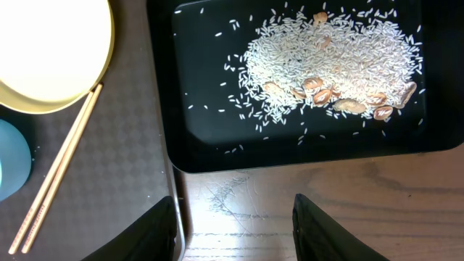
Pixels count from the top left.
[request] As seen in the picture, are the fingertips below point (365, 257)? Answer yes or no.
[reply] No.
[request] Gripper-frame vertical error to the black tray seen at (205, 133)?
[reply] The gripper should go 1.6 inches down.
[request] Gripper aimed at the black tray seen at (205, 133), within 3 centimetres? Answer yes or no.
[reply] No
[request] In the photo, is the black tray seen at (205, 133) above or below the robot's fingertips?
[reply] In the photo, the black tray seen at (205, 133) is above the robot's fingertips.
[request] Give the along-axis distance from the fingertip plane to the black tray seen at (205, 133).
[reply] 6.5 inches in the pointing direction.
